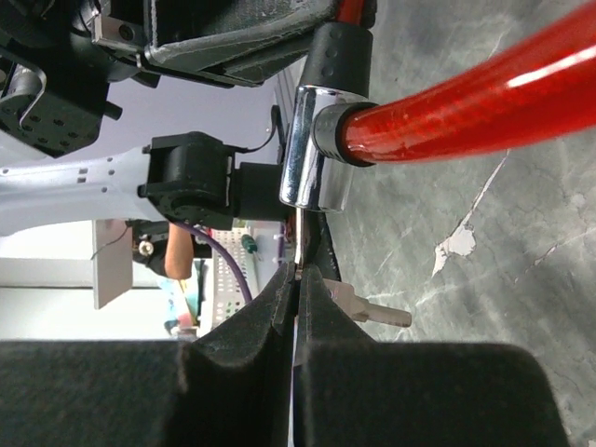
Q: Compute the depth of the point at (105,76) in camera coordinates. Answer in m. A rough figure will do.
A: 0.26m
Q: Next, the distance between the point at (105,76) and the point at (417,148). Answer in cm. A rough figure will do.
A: 25cm
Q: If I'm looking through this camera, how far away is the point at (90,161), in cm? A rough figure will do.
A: 41cm
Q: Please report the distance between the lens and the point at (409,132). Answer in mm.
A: 72mm
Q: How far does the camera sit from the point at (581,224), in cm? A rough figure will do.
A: 10cm
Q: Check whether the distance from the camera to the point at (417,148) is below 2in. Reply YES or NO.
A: NO
